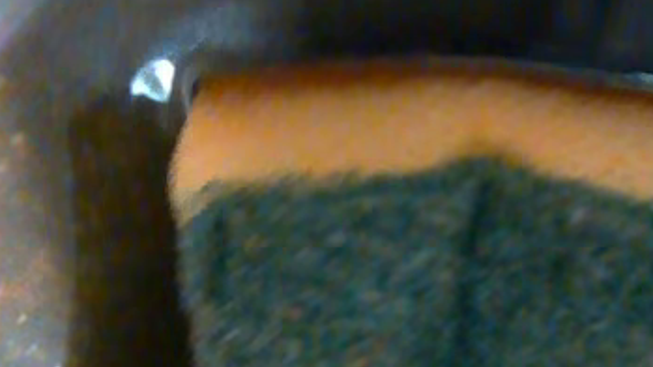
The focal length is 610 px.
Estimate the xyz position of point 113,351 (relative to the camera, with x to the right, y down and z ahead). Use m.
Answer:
(-0.029, 0.023, 0.088)

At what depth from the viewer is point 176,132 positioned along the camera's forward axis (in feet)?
0.242

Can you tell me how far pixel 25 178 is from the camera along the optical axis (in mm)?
78

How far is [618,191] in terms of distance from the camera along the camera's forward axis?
4.8cm

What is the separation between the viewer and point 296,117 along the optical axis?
54mm

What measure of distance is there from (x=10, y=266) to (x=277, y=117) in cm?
4.9

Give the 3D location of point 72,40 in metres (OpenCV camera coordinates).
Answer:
(-0.027, -0.015, 0.070)

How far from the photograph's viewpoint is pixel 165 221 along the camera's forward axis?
3.10 inches

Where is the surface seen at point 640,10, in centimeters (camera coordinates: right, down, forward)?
(3.4, -1.9, 6.2)

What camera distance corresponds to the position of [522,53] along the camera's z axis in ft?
0.216

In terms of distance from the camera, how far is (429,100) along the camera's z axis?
0.175 ft

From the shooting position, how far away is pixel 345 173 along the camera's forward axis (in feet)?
0.166

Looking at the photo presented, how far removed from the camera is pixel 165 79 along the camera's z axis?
0.071m

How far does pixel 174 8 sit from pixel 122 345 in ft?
0.154

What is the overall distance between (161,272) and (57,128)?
2.1 cm

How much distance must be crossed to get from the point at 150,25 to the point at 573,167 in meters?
0.046
